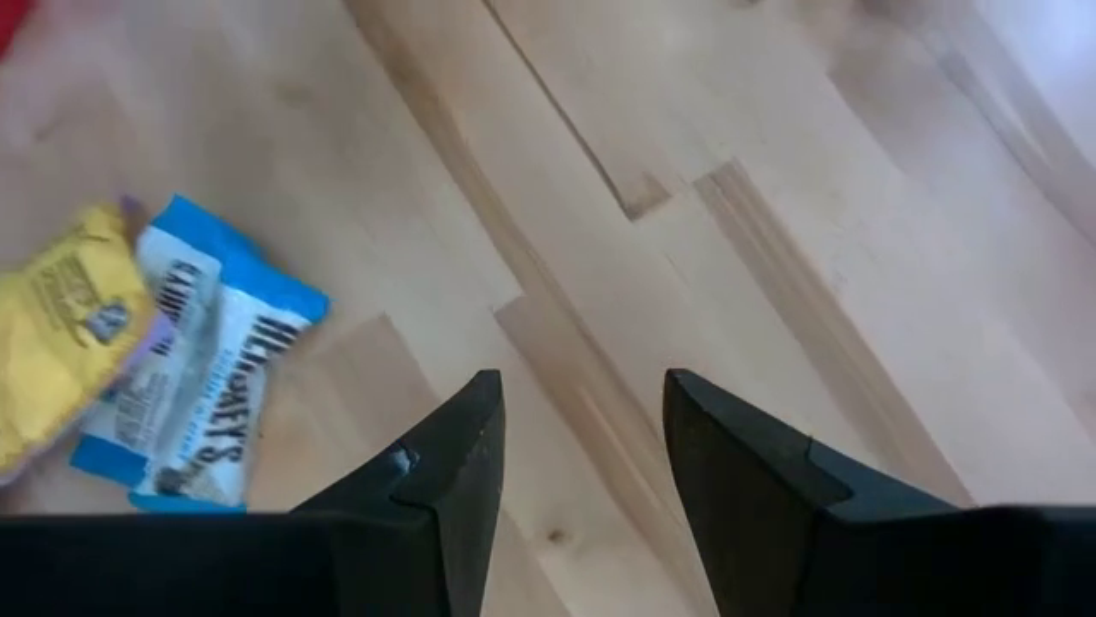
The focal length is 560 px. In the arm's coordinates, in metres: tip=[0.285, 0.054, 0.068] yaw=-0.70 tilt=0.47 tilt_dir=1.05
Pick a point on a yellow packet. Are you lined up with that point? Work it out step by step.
Yellow packet: at (77, 309)
Where the gripper would land: (598, 384)
Gap right in the picture ≈ -0.151 m
Gap up in the picture ≈ 0.022 m
Picture right, in the arm's axes = (cos(yaw), sin(yaw)) = (cos(-0.70), sin(-0.70)) = (0.765, -0.644)
Picture up, in the arm's axes = (-sin(yaw), cos(yaw)) = (0.644, 0.765)
Move = gap right × picture right + gap up × picture up = -0.151 × (0.765, -0.644) + 0.022 × (0.644, 0.765) = (-0.101, 0.114) m
Goal = tip + move = (0.285, 0.054) + (-0.101, 0.114) = (0.184, 0.168) m
Distance to move = √((-0.101)² + 0.114²) = 0.152 m
Lined up (within 0.02 m)? 0.152 ≥ 0.02, so no
